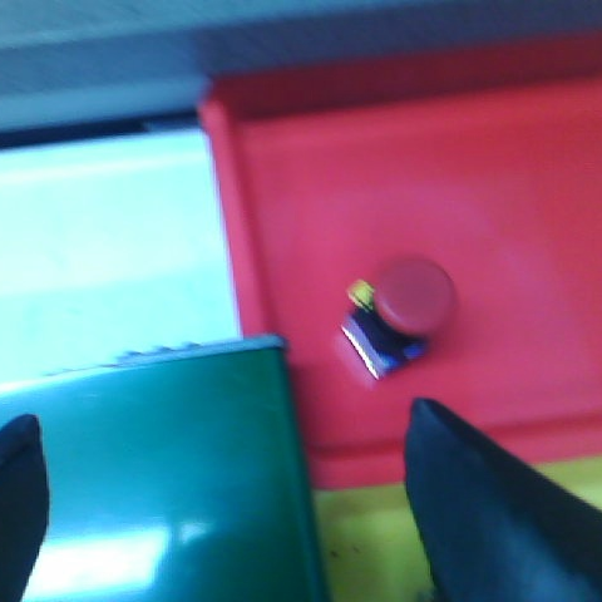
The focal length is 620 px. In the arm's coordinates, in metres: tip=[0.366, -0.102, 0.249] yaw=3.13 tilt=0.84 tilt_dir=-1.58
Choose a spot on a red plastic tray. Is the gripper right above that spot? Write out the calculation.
Red plastic tray: at (358, 166)
Going straight down, the gripper lands at: (238, 542)
Gap right in the picture ≈ 0.084 m
Gap up in the picture ≈ 0.233 m
Picture right, in the arm's axes = (cos(yaw), sin(yaw)) = (cos(3.13), sin(3.13)) = (-1.000, 0.012)
Picture up, in the arm's axes = (-sin(yaw), cos(yaw)) = (-0.012, -1.000)
Move = gap right * picture right + gap up * picture up = 0.084 * (-1.000, 0.012) + 0.233 * (-0.012, -1.000) = (-0.087, -0.232) m
Goal = tip + move = (0.366, -0.102) + (-0.087, -0.232) = (0.279, -0.334) m
Distance to move = sqrt((-0.087)^2 + (-0.232)^2) = 0.248 m
Lined up (within 0.02 m)? 0.248 >= 0.02, so no
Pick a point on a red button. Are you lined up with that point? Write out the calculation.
Red button: at (414, 291)
Going straight down, the gripper lands at: (238, 542)
Gap right in the picture ≈ 0.085 m
Gap up in the picture ≈ 0.106 m
Picture right, in the arm's axes = (cos(yaw), sin(yaw)) = (cos(3.13), sin(3.13)) = (-1.000, 0.012)
Picture up, in the arm's axes = (-sin(yaw), cos(yaw)) = (-0.012, -1.000)
Move = gap right * picture right + gap up * picture up = 0.085 * (-1.000, 0.012) + 0.106 * (-0.012, -1.000) = (-0.086, -0.105) m
Goal = tip + move = (0.366, -0.102) + (-0.086, -0.105) = (0.280, -0.207) m
Distance to move = sqrt((-0.086)^2 + (-0.105)^2) = 0.136 m
Lined up (within 0.02 m)? 0.136 >= 0.02, so no
